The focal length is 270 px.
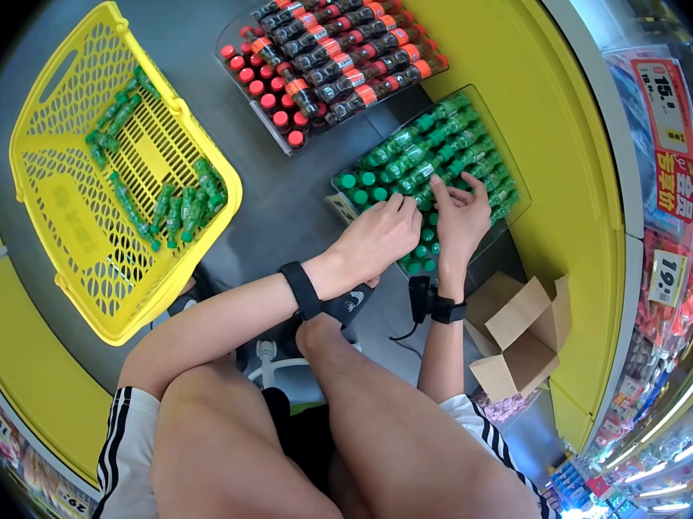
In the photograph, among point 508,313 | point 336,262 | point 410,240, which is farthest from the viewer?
point 508,313

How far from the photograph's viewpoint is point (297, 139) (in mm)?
355

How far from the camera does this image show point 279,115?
341 millimetres

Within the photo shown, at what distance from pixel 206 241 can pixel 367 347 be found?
0.462m

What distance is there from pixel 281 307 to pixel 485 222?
29.2cm

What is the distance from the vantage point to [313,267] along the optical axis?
0.949 feet

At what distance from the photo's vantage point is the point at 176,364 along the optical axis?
0.658ft

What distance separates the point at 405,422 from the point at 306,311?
0.152 metres

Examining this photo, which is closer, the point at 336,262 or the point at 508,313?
the point at 336,262

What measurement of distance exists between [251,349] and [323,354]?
0.261 meters

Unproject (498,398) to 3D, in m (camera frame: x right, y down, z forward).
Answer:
(0.547, 0.501, 0.752)

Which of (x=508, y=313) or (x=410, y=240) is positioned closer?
(x=410, y=240)

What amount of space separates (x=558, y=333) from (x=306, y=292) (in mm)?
599

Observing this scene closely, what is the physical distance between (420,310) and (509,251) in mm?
396

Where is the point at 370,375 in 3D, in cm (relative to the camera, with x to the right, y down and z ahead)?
(2.6, 13.0, 27.9)

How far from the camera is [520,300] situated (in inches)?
17.22

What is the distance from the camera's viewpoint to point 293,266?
0.290 m

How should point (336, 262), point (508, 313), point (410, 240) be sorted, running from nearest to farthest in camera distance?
1. point (336, 262)
2. point (410, 240)
3. point (508, 313)

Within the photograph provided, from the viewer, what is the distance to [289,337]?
535mm

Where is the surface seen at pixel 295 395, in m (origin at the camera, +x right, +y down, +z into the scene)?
(-0.143, 0.366, 0.647)

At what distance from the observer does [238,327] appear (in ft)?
0.807

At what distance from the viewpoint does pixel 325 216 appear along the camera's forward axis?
50.6 cm

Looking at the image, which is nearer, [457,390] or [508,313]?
[457,390]
